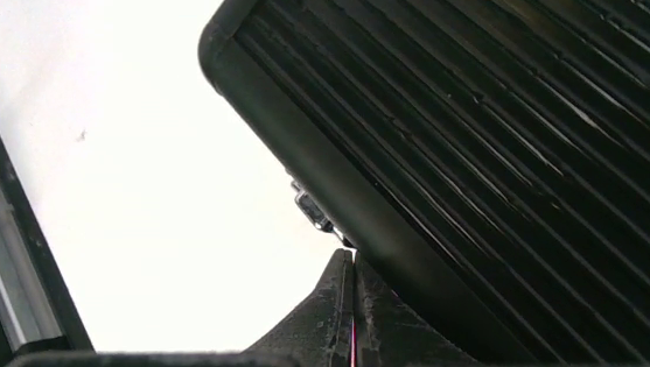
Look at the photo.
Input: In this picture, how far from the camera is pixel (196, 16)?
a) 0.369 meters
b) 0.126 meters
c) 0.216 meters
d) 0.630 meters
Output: c)
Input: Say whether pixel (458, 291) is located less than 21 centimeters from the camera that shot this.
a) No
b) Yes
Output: b)
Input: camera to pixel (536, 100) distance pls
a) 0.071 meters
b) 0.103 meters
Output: b)
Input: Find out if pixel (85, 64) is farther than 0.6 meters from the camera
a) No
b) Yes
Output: a)
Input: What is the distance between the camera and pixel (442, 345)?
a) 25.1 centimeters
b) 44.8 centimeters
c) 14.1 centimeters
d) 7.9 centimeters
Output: d)
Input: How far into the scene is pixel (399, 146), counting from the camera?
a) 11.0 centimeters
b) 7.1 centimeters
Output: a)
